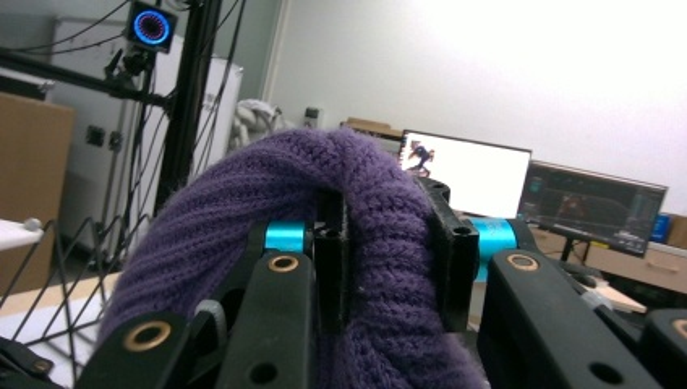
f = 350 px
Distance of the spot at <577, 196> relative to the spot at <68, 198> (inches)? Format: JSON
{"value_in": 108.3}
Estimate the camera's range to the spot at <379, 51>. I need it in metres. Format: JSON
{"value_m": 3.368}
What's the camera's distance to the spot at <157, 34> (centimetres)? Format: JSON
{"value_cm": 112.1}
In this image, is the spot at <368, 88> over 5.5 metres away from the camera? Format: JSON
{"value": false}
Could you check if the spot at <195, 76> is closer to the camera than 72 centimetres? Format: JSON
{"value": false}
